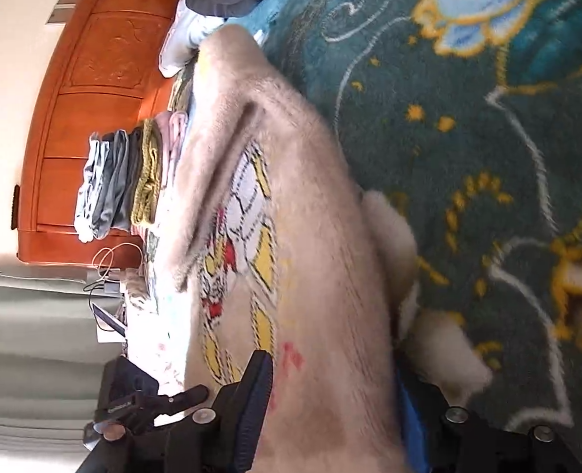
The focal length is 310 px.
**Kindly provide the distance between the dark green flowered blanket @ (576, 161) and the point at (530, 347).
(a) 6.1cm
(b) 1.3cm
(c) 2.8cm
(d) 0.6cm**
a

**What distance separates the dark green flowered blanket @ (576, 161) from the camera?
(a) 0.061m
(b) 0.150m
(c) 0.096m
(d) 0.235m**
a

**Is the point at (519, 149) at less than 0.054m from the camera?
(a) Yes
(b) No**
b

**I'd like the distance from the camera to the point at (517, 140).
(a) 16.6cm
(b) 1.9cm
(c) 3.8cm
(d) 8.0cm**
d

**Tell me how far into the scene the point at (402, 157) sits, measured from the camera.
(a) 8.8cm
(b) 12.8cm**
b

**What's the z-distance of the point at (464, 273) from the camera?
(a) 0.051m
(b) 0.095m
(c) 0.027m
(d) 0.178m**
b

